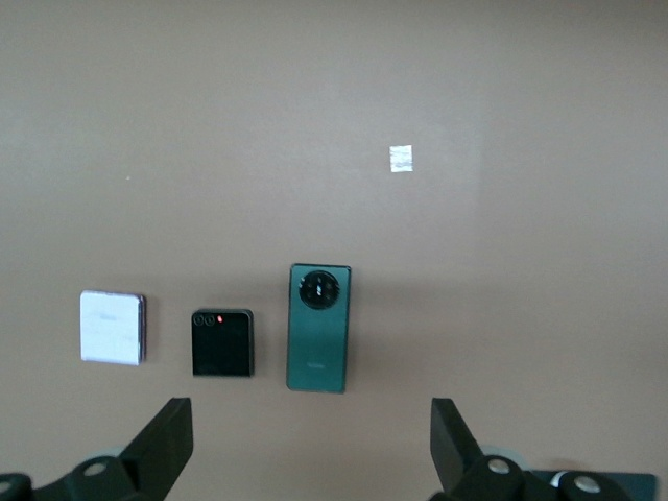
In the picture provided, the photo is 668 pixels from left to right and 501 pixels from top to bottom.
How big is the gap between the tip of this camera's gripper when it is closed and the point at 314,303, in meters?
0.314

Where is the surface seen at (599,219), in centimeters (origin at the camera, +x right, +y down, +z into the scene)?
(30.6, -4.1, 46.9)

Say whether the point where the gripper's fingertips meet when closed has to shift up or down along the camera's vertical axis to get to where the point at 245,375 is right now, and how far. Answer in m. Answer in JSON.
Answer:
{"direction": "down", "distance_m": 0.085}

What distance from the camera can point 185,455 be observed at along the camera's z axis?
5.70 inches

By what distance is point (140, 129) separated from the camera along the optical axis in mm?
471

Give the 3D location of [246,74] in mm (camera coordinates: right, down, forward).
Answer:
(-103, -206, 460)

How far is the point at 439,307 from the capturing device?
1.596 feet

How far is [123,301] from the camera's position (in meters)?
0.480

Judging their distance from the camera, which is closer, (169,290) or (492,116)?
(492,116)

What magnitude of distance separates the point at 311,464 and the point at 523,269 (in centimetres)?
35.8

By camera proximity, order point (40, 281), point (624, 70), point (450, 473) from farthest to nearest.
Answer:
point (40, 281), point (624, 70), point (450, 473)

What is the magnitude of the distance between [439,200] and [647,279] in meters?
0.265

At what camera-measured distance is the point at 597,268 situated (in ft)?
1.559

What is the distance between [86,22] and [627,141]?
0.633 m

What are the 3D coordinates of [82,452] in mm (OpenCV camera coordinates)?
(-330, 256, 520)

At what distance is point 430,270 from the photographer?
1.580 feet

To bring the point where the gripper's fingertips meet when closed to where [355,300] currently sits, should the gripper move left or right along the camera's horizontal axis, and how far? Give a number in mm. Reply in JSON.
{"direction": "right", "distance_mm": 32}

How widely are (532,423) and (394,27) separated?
500 millimetres

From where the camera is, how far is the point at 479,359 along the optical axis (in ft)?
1.613

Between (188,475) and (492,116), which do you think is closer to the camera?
(492,116)

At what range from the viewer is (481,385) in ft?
1.625

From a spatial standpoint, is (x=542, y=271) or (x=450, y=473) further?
(x=542, y=271)

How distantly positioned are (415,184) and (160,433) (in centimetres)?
40.0

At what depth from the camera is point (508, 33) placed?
1.468ft

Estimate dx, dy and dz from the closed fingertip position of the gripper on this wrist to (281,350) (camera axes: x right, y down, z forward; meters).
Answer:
(-0.059, 0.055, 0.335)

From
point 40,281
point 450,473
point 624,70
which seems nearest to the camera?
point 450,473

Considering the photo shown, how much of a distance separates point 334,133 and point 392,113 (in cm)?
7.0
